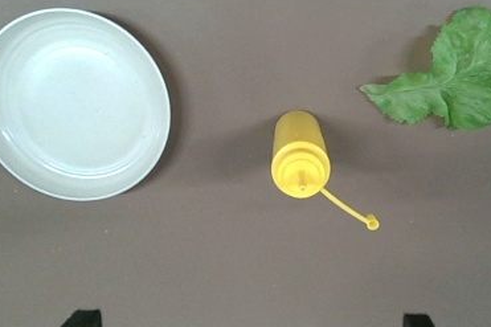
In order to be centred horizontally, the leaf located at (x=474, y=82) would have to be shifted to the left.
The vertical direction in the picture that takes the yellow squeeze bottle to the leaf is up.
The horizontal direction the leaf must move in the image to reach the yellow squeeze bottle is left.
